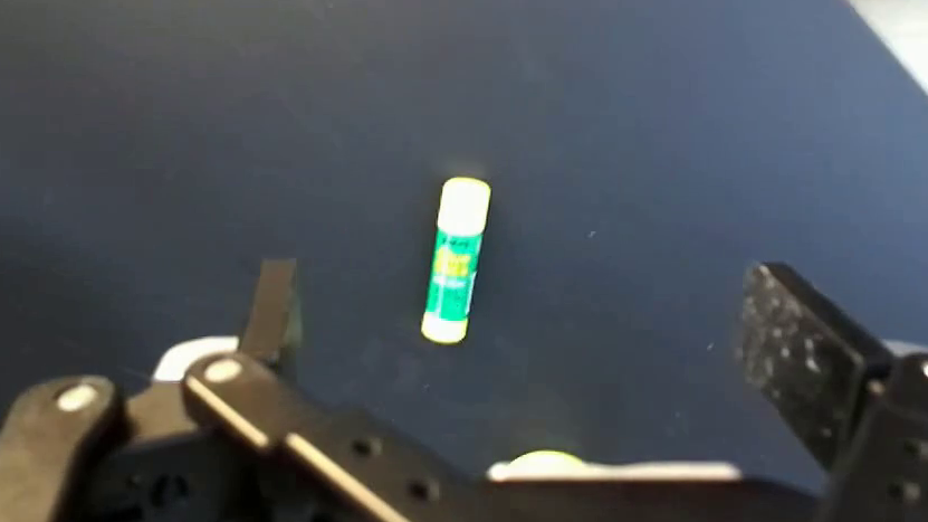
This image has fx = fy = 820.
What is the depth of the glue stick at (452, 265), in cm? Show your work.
Actual size ≈ 11.9 cm
Opposite edges: (439, 342), (468, 178)
Size in the image = √((468 − 439)² + (342 − 178)²) = 167 px
Distance = focal length × actual size / size in the image = 820 × 11.9 / 167 = 58.4 cm
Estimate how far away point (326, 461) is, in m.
0.09
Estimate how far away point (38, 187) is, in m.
0.63
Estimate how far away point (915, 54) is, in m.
1.25
